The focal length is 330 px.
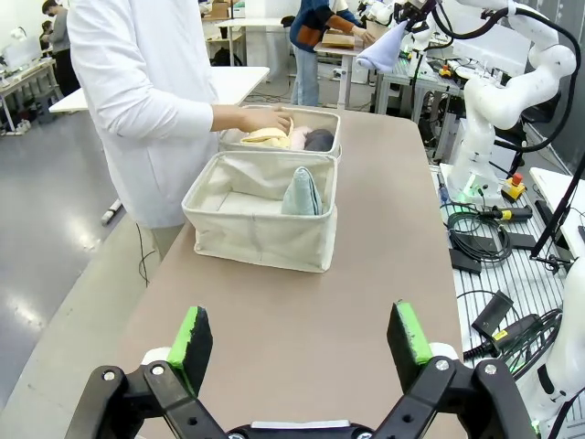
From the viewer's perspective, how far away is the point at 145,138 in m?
0.665

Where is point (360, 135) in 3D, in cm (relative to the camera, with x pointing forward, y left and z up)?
(106.0, -23.1, 29.2)

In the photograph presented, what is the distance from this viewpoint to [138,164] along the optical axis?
0.704m

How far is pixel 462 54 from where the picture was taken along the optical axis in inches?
83.38

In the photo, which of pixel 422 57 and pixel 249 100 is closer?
pixel 422 57

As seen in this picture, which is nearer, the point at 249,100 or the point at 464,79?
the point at 464,79

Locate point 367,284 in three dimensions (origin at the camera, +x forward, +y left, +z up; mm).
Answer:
(614, -147, -117)

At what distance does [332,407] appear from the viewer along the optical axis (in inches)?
17.33

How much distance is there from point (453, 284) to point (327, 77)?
4099 mm

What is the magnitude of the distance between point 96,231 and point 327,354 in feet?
6.611

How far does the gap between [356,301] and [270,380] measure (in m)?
0.214

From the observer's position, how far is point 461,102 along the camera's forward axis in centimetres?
224.1

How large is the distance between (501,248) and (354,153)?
0.547 metres

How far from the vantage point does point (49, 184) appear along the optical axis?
238.9 cm

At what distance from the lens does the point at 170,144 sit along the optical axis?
0.718m

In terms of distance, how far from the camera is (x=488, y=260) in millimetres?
828

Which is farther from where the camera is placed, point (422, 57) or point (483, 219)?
point (422, 57)
